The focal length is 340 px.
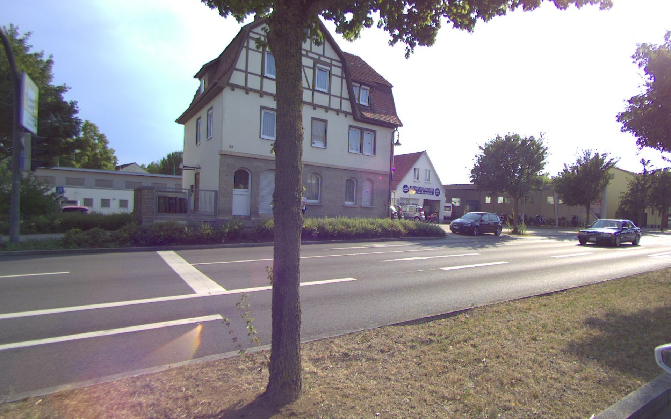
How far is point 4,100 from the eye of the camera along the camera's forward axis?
41.0 feet

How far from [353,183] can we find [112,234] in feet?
42.3

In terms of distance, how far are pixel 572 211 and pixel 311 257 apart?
4864 cm

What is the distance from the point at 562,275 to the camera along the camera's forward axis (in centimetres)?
825

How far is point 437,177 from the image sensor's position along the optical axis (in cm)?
4059

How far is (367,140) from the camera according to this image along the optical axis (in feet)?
71.0

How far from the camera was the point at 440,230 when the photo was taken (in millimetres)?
20838

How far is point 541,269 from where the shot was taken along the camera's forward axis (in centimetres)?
893

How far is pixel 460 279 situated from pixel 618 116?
5.60 meters

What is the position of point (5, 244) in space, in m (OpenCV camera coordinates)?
(-9.95, 0.92, 10.30)

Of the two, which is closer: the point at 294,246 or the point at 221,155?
the point at 294,246

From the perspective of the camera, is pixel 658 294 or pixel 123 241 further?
pixel 123 241

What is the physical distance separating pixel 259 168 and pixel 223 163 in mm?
1839

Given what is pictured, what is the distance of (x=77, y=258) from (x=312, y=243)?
303 inches

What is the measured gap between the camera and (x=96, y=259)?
9204mm

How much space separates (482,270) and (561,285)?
2350mm

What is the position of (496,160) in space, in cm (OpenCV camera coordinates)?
(1100, -343, 2385)

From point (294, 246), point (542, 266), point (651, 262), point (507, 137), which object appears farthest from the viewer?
point (507, 137)

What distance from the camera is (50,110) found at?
14.5 metres

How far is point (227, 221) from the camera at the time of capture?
13.7 metres

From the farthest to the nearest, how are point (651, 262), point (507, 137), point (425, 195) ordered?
point (425, 195) → point (507, 137) → point (651, 262)

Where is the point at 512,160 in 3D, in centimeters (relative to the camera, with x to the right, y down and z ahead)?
(1200, -343, 2369)

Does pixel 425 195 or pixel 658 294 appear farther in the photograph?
pixel 425 195
